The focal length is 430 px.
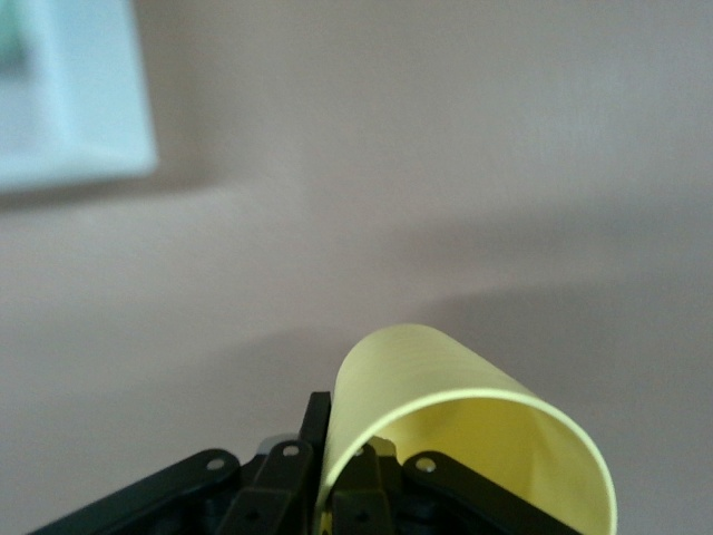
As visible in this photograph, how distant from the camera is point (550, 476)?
14.5 centimetres

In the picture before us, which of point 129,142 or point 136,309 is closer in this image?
point 129,142

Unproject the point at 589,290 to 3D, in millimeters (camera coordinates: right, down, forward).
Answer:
(149, 12, 278)

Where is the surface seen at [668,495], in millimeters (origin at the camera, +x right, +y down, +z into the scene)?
(215, 155, 299)

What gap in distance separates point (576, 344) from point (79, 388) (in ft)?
1.08

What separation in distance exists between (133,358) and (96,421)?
2.07 inches

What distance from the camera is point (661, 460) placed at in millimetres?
295

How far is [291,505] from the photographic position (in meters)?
0.09

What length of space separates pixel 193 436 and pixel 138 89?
0.732 ft

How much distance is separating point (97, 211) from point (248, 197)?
95 millimetres

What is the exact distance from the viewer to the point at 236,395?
0.937 feet

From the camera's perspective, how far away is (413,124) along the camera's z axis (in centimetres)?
26.2

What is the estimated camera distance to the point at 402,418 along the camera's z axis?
0.694 ft

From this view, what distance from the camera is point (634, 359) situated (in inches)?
11.20

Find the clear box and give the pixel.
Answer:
(78, 110)

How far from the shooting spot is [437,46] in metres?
0.26

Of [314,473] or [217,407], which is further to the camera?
[217,407]

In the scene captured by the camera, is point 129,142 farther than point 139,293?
No
